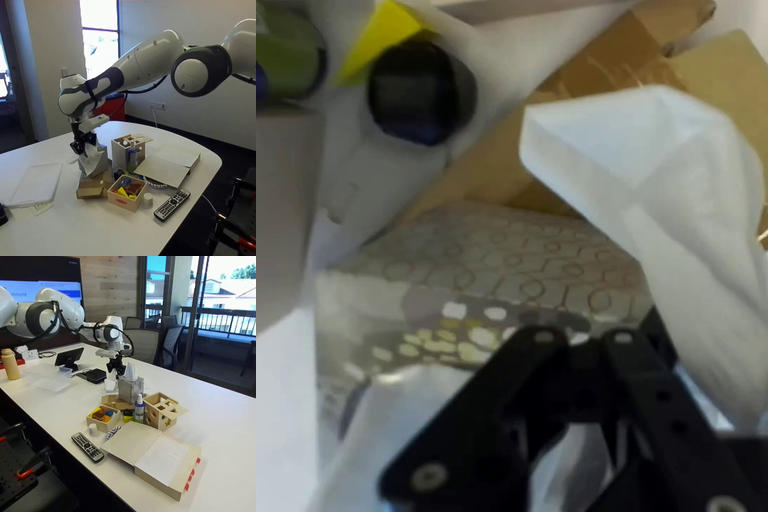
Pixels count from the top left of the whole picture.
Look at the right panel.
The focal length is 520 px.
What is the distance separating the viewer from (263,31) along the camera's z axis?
0.903ft

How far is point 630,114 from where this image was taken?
14.4cm

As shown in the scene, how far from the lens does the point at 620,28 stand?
0.892 feet

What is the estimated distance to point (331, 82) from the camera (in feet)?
1.098

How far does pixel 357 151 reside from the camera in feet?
1.149

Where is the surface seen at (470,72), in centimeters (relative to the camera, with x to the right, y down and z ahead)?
(-2.4, -11.1, 32.2)

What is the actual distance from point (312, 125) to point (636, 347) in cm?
27.0

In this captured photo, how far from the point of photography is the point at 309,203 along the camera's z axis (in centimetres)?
35.2

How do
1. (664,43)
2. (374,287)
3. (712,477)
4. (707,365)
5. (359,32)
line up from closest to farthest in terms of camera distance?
(712,477), (707,365), (374,287), (664,43), (359,32)

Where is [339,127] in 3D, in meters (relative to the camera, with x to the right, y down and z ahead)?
(-0.106, -0.080, 0.347)

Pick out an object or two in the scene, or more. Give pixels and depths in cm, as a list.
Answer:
- napkin [701, 248]: 13.1 cm

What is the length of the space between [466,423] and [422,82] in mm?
235

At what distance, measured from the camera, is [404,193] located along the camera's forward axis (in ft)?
1.158

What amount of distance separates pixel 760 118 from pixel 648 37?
73 mm

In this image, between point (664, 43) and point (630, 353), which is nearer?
point (630, 353)

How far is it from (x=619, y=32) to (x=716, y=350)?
204 millimetres

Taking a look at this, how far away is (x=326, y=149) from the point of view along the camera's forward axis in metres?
0.353

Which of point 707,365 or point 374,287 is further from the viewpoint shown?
point 374,287
